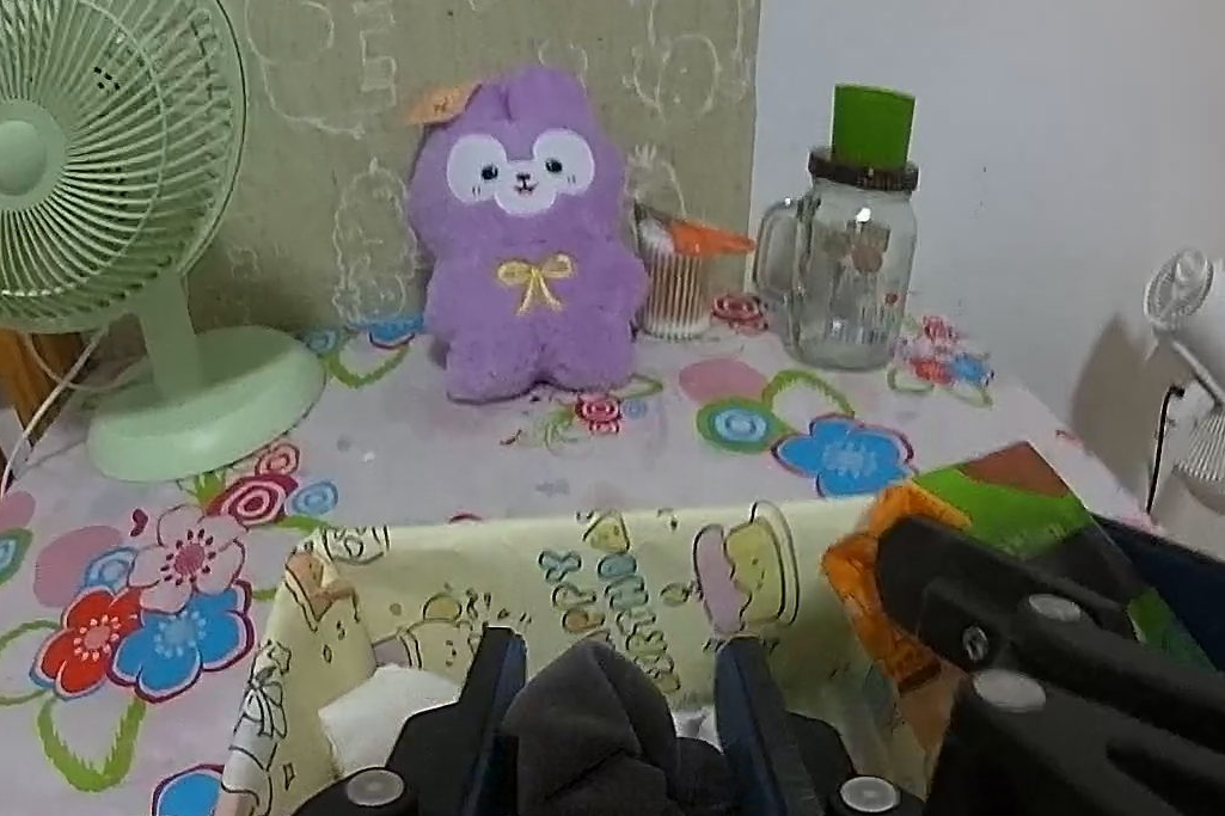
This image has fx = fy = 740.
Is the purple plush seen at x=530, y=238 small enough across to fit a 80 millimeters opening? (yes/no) no
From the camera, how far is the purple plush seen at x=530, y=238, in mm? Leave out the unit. 413
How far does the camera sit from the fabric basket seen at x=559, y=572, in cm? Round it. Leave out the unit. 21
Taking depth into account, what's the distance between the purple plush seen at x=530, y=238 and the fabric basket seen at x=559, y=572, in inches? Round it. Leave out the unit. 10
